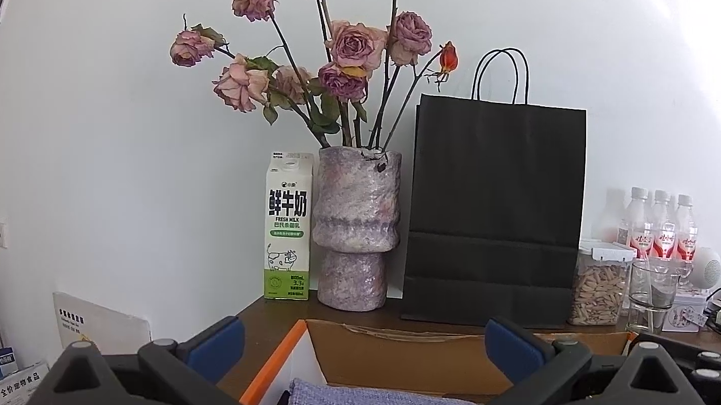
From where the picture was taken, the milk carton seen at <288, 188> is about 564 mm away.
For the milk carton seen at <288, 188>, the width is 69 mm.
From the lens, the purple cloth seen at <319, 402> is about 172 mm away.
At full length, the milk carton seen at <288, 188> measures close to 230 mm.
